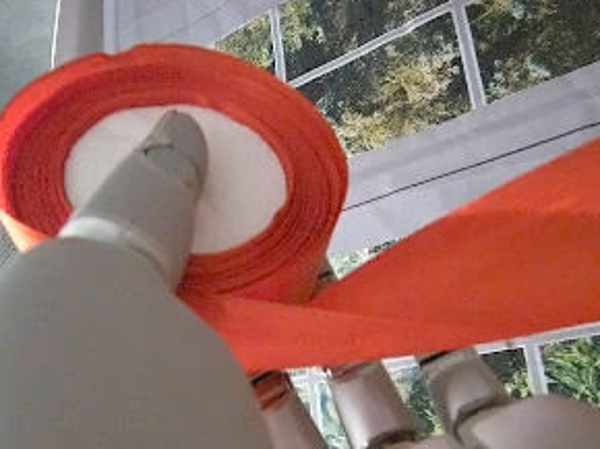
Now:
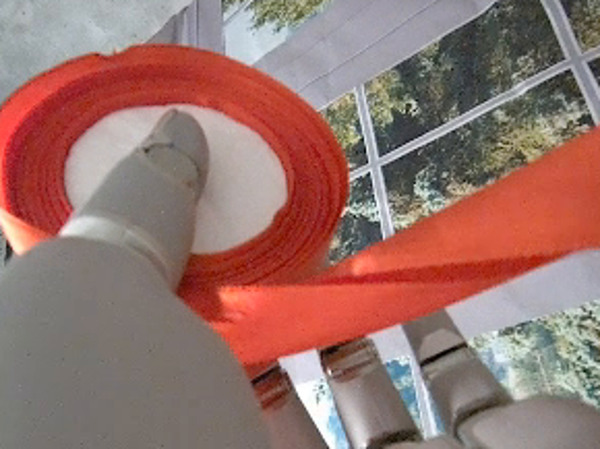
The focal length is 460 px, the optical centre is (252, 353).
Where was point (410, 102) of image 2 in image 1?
[317, 29]
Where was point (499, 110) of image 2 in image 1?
[390, 46]
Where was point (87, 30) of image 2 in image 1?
out of view
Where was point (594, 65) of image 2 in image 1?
[470, 10]
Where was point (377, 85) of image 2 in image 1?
[290, 9]
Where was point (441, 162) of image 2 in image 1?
[338, 91]
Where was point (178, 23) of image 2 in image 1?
out of view
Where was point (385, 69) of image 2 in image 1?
out of view
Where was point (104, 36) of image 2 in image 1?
out of view
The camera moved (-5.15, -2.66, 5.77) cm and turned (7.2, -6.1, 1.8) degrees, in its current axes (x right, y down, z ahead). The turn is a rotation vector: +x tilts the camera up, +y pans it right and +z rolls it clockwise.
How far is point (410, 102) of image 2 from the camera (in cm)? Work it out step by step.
Same point in image 1: (317, 29)
Lens distortion: small, but non-square pixels can throw off triangulation
Depth ~ 52.6 cm
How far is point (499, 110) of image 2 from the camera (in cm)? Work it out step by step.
Same point in image 1: (390, 46)
Lens distortion: small, but non-square pixels can throw off triangulation
Depth ~ 46.3 cm
